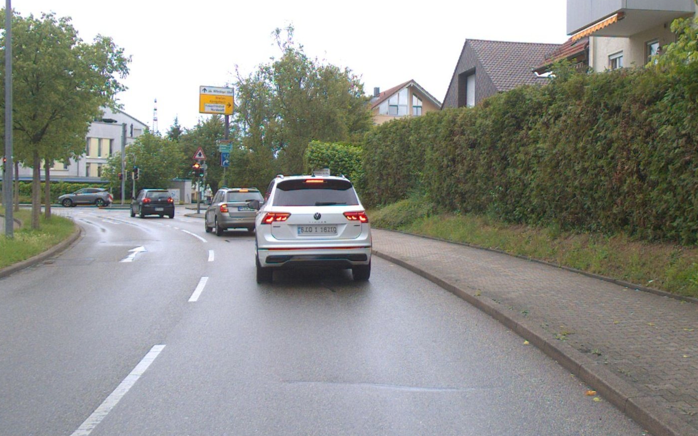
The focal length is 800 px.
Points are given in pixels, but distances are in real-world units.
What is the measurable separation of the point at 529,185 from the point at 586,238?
3.18 meters

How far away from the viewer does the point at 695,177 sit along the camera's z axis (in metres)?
10.2

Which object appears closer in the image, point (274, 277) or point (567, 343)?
point (567, 343)

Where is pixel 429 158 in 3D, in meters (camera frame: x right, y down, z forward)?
(2.38, -1.70, 23.77)

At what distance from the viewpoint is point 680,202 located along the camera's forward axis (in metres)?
10.8

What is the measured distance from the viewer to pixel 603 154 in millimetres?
12820

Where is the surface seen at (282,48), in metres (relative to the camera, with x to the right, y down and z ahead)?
(-3.76, -9.22, 45.87)

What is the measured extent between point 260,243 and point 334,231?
79.6 inches

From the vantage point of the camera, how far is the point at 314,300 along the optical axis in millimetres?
11155

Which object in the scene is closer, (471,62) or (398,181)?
(398,181)

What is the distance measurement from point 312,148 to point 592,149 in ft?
81.4

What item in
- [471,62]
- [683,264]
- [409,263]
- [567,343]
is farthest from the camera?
[471,62]

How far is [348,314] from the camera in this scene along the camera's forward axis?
9.70 metres

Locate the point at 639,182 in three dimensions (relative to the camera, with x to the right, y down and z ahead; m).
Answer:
(4.34, -0.50, 11.76)

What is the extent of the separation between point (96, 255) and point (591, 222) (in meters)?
11.2

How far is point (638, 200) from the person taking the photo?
11.8 m

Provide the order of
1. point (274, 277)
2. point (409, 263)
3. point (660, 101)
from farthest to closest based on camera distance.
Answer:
point (409, 263) → point (274, 277) → point (660, 101)

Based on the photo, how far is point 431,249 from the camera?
17441 mm

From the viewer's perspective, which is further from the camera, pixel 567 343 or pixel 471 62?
pixel 471 62

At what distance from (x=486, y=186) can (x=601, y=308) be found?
10502 millimetres

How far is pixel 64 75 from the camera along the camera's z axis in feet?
70.6

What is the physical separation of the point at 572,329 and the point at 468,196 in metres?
13.7

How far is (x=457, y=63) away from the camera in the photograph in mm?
52664
